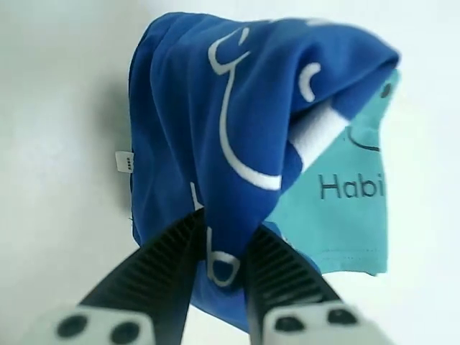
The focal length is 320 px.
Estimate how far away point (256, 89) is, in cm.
9.4
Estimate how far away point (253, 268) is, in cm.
10.0
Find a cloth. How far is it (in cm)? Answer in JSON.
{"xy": [240, 136], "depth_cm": 9.9}
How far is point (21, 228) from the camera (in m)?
0.246
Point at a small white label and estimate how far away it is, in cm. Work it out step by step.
Pixel: (125, 158)
Opposite edges: (124, 152), (124, 172)
Size in the image = 172 − 152 = 20 px
Real size ≈ 1.6 cm
Distance = focal length × real size / size in the image = 320 × 1.6 / 20 = 25.6 cm
